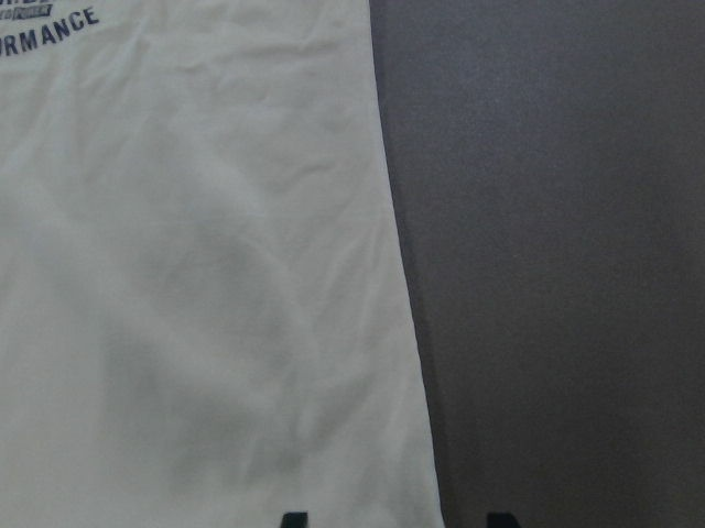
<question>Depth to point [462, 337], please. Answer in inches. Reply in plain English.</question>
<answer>The camera is separated from point [462, 337] by 7.0 in.</answer>
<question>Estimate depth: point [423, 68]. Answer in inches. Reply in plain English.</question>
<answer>By my estimate, point [423, 68] is 8.4 in from the camera.</answer>
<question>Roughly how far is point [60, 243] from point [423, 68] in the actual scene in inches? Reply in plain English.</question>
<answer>Taking depth into account, point [60, 243] and point [423, 68] are 6.4 in apart.</answer>
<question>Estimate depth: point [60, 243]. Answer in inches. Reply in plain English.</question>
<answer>In camera coordinates, point [60, 243] has a depth of 7.7 in.</answer>
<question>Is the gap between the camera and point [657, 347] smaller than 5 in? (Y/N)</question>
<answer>N</answer>
